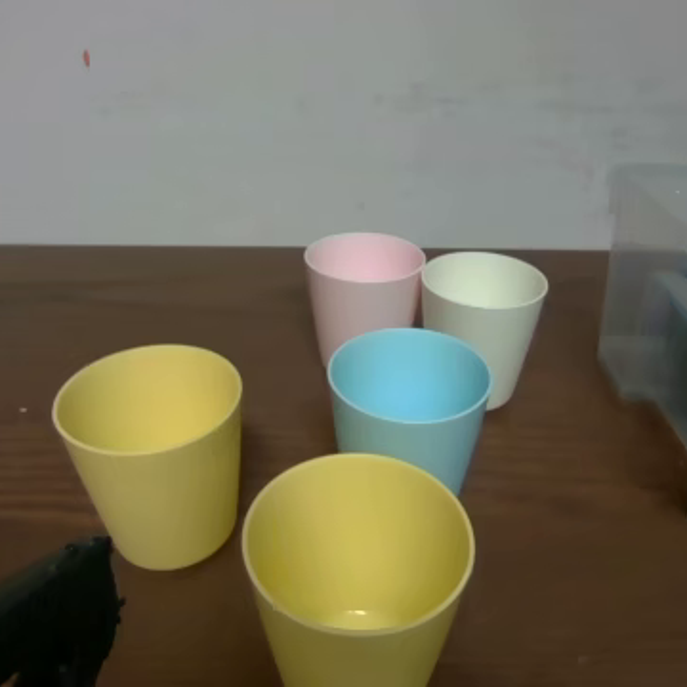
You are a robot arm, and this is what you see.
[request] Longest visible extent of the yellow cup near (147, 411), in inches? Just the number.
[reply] 4.0
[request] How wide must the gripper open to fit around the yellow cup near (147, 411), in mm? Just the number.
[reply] 66
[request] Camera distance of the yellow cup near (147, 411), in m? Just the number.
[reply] 0.293
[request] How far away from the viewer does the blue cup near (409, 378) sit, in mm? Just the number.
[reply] 322
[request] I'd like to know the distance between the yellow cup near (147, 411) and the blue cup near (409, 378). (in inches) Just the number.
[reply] 5.1
